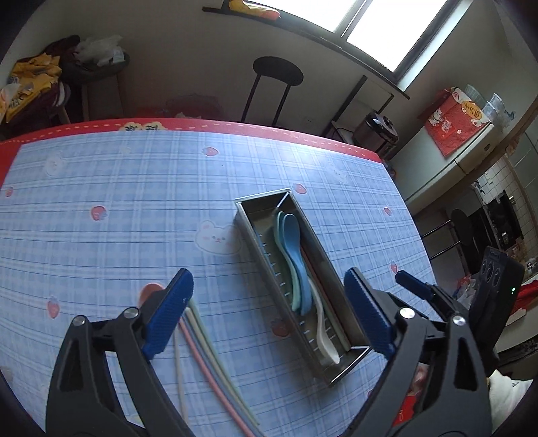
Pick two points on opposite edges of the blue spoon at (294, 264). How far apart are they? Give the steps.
Physical span ≈ 14.6 cm
Endpoints: (286, 214), (304, 315)
Span in pixels = √((304 - 286)² + (315 - 214)²) = 103 px
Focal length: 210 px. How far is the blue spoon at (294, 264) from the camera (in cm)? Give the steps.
Distance = focal length · physical span / span in pixels = 210 · 14.6 / 103 = 29.8 cm
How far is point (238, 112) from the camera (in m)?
1.128
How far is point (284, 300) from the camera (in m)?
0.230
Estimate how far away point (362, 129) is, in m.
1.174
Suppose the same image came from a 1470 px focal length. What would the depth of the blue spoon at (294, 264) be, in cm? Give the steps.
Distance = focal length · physical span / span in pixels = 1470 · 14.6 / 103 = 208.4 cm
